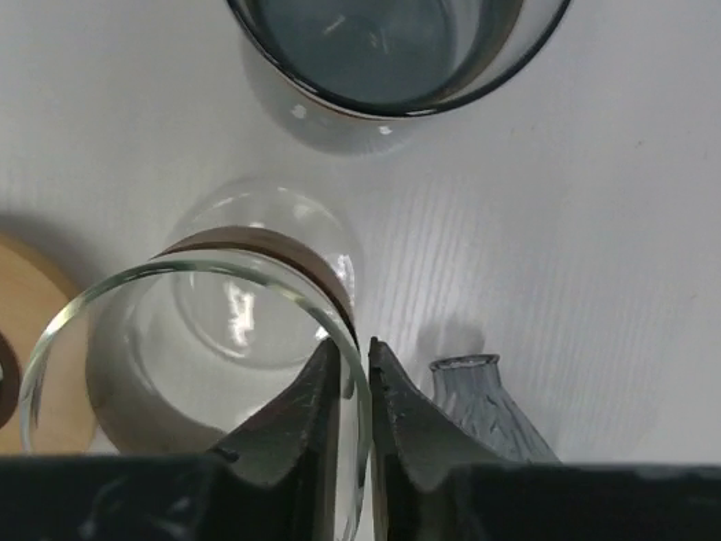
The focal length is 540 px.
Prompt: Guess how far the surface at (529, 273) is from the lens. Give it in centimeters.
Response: Approx. 25.0 centimeters

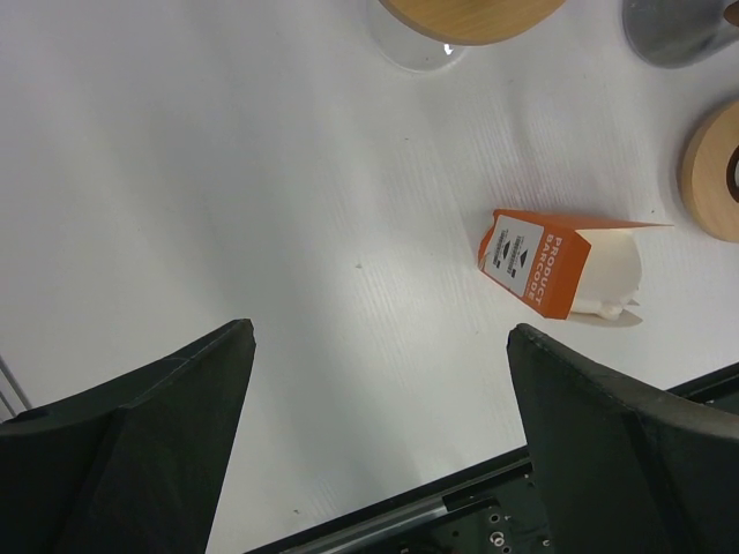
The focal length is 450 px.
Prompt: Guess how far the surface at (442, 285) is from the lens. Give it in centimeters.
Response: Approx. 38.1 centimeters

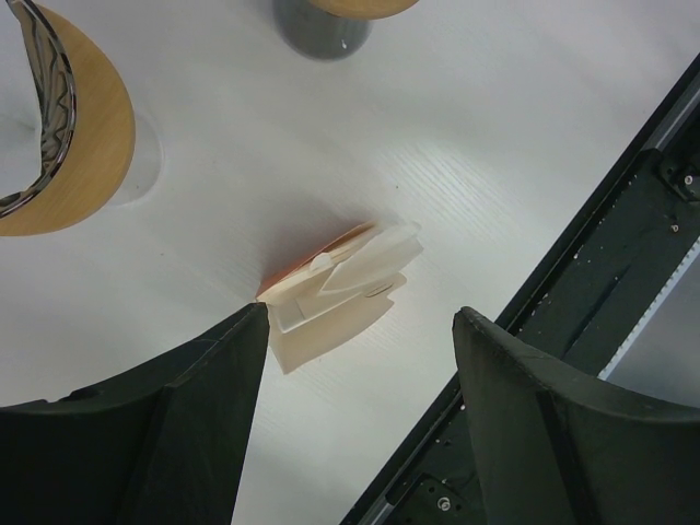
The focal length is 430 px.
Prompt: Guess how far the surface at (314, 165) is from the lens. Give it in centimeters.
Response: Approx. 39.2 centimeters

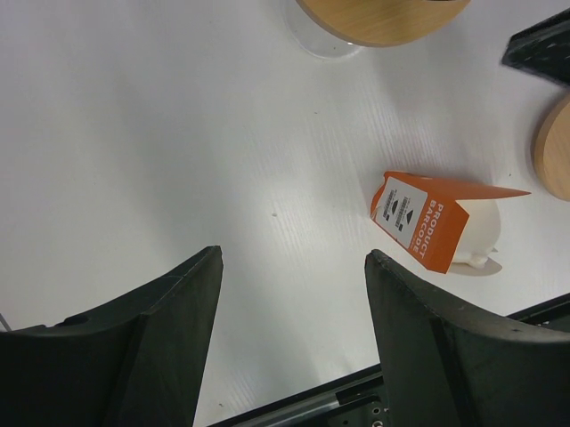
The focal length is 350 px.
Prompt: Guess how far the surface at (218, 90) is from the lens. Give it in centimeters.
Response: Approx. 31.7 centimeters

